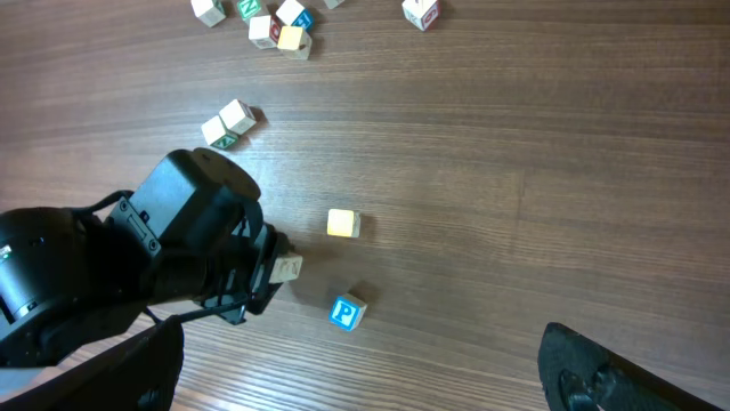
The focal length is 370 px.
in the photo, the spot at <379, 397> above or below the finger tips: Below
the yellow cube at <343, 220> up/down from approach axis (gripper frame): 122 millimeters down
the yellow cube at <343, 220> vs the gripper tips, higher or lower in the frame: Higher
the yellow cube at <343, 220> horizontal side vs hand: Left
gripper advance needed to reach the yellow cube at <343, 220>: 307 millimeters
